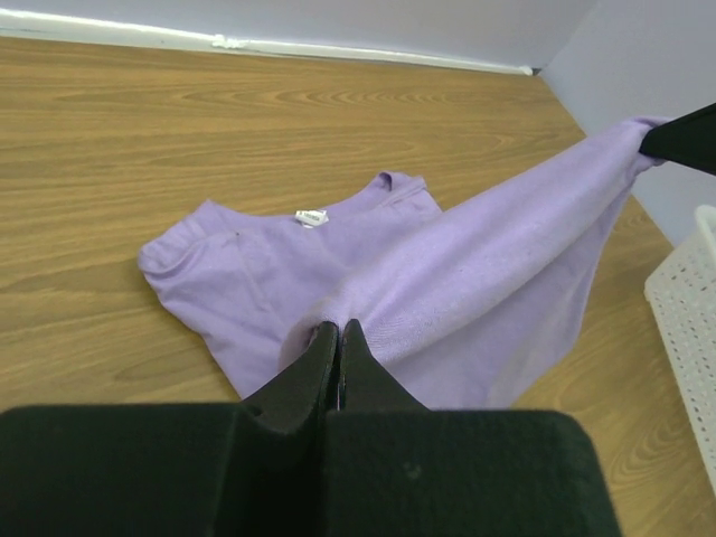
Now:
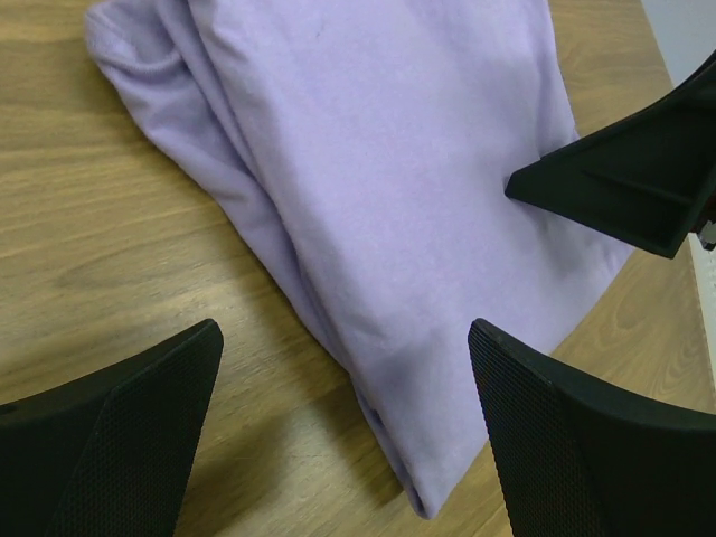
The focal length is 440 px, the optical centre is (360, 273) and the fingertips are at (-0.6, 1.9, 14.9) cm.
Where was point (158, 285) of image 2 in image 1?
[166, 378]
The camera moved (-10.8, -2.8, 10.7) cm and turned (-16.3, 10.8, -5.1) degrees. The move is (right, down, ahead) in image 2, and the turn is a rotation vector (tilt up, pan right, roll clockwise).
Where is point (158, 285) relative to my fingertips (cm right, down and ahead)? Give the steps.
In image 1: (166, 378)
Lens distortion: small
Corrected for the turn = (166, 378) rotated by (16.3, -10.8, 5.1) degrees = (58, 232)
Shift in x = 58 - 158 = -100 px
Pixels from centre = 58 - 360 = -302 px
Depth = (focal length × move right - pixels from centre × move ahead) / shift = (440 × (-10.8) - (-302) × 10.7) / (-100) = (-4752 - (-3231.4)) / (-100) = -1520.6 / (-100) = 15.2 cm
Right of the camera = (x - centre x) × depth / focal length = (158 - 360) × 15.2 / 440 = -7.0 cm
Down from the camera = (y - centre y) × depth / focal length = (285 - 273) × 15.2 / 440 = 0.4 cm
From the fingertips = (right, down, depth) - fingertips = (-7.0, 0.4, 15.2) - (-0.6, 1.9, 14.9) = (-6.4, -1.5, 0.3) cm
Between the fingers? no
